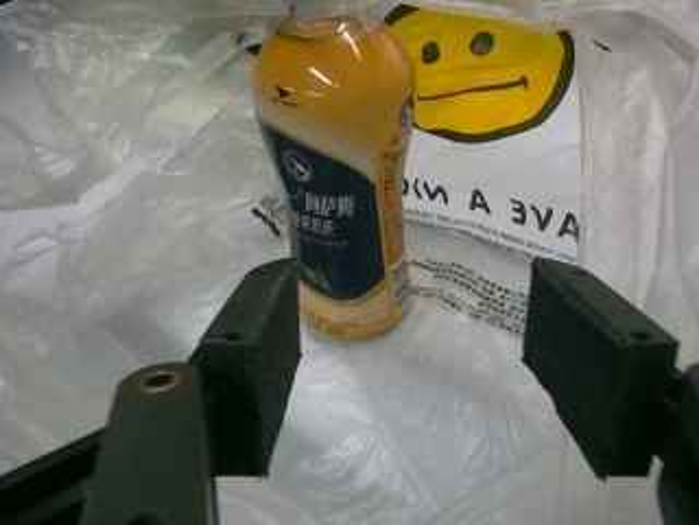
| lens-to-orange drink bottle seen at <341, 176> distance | 7 inches. |
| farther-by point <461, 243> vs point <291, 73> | 5 inches. |
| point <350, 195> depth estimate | 7 inches. |
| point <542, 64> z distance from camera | 9 inches. |
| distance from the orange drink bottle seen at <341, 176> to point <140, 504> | 5 inches. |
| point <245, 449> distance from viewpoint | 3 inches. |
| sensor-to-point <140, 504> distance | 2 inches. |
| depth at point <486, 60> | 9 inches. |
